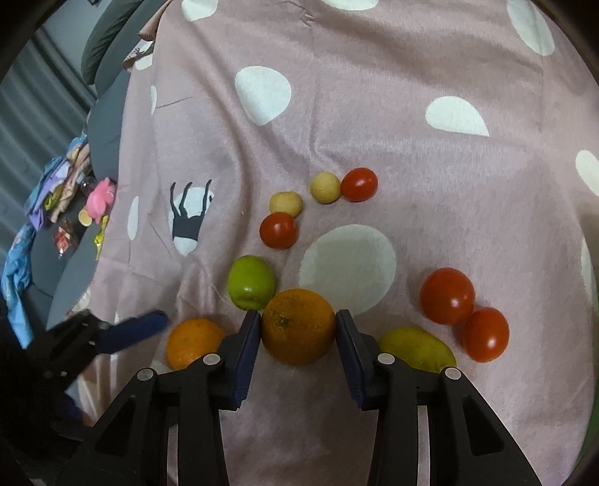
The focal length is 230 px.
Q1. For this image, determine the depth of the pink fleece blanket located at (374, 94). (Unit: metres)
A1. 0.174

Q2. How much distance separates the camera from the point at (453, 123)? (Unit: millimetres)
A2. 154

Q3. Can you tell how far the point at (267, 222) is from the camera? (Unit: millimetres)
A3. 175

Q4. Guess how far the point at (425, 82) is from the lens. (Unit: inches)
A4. 6.0

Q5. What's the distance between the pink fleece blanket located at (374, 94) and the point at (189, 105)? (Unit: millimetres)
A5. 197

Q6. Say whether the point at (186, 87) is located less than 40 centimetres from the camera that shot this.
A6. yes

